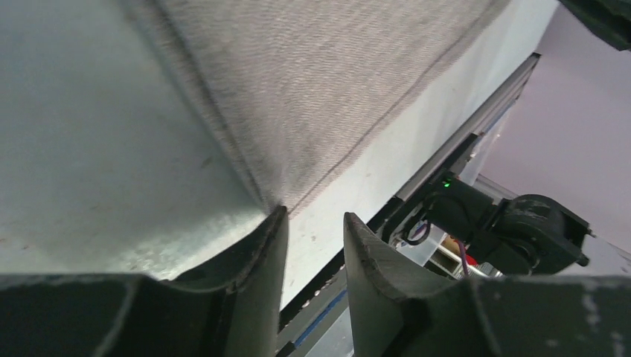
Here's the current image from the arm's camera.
Operator: Looking at this photo, what's the depth of the spot at pixel (269,259)? Reply in plain English.
Robot: 0.094 m, roughly.
Operator: Looking at this photo, what's the depth of the spot at pixel (457,24)? Reply in plain English.
Robot: 0.199 m, roughly.
Operator: Looking at this photo, what's the depth of the spot at pixel (396,171)? Reply in plain English.
Robot: 0.271 m, roughly.
Operator: Looking at this photo, what's the depth of the spot at pixel (59,152)? Reply in plain English.
Robot: 0.073 m, roughly.
Operator: Looking at this photo, what's the depth of the spot at pixel (389,99)? Reply in plain English.
Robot: 0.187 m, roughly.
Operator: Looking at this photo, what's the depth of the spot at pixel (547,63)? Reply in plain English.
Robot: 0.505 m, roughly.
Operator: What's the distance to the spot at pixel (592,59) from the camera position? Reply in plain English.
Robot: About 0.464 m from the camera.
Operator: how far away is the spot at pixel (269,259) from the spot at pixel (547,63)
Reply in plain English.
Robot: Roughly 0.599 m.
